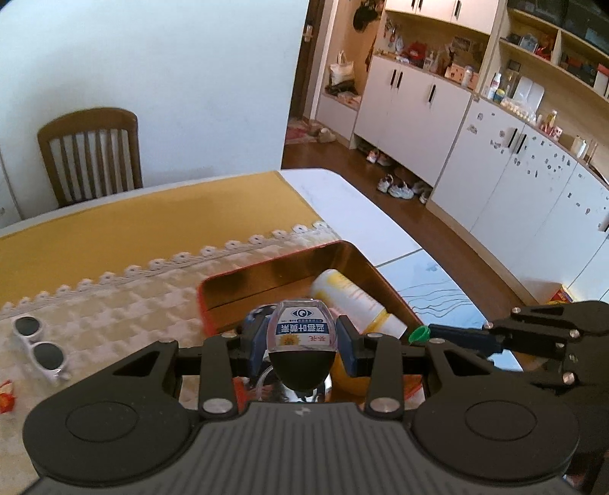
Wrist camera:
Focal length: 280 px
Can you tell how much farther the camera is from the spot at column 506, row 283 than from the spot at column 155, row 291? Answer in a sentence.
The depth of the spot at column 506, row 283 exceeds that of the spot at column 155, row 291 by 1.262 meters.

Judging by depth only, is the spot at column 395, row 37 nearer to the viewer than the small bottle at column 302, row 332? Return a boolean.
False

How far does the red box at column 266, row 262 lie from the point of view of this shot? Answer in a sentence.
The camera's distance to the red box at column 266, row 262 comes out to 0.281 meters.

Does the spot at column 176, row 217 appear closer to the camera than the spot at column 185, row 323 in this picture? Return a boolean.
False

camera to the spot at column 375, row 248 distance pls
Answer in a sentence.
The camera sees the spot at column 375, row 248 at a depth of 0.423 meters.

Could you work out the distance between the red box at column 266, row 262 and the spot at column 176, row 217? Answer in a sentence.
distance from the red box at column 266, row 262 to the spot at column 176, row 217 is roughly 0.196 meters

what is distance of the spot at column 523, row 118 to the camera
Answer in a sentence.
Seen from the camera, the spot at column 523, row 118 lies at a depth of 1.163 meters.

